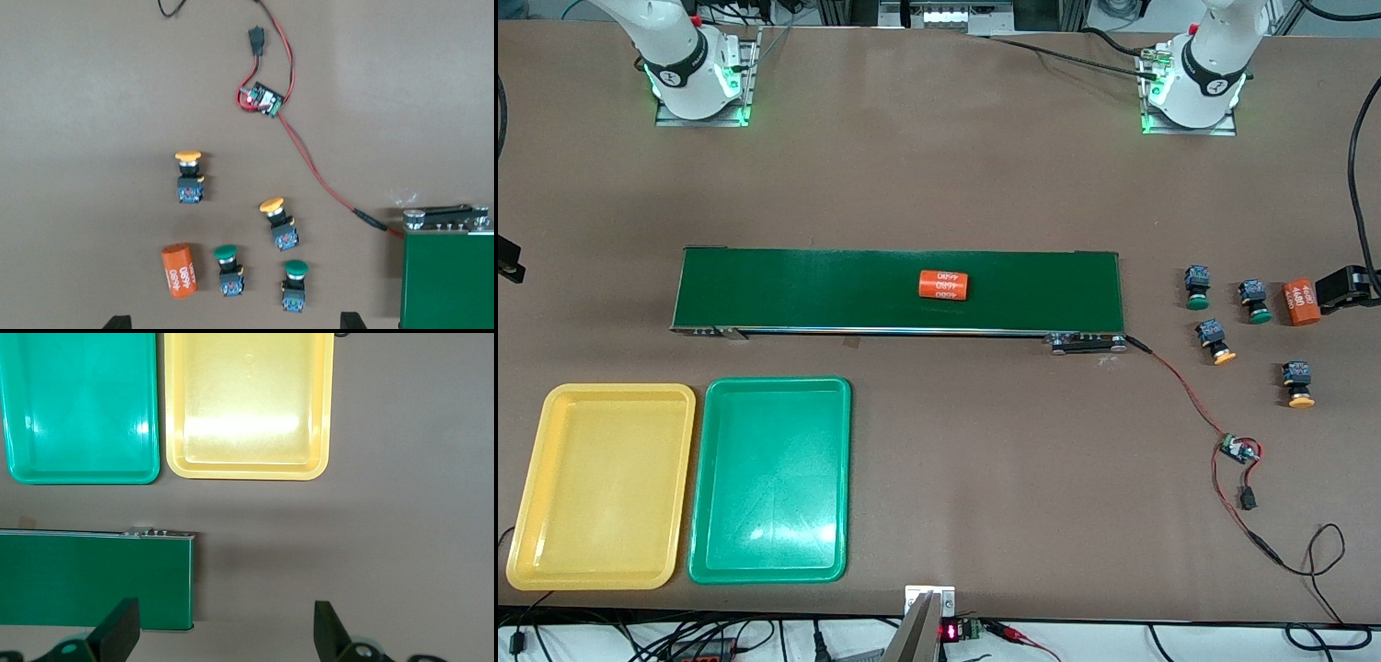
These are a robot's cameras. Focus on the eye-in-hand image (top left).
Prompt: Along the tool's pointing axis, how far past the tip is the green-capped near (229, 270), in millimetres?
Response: 399 millimetres

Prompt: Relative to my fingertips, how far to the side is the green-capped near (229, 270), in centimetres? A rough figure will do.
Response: 4 centimetres to the left

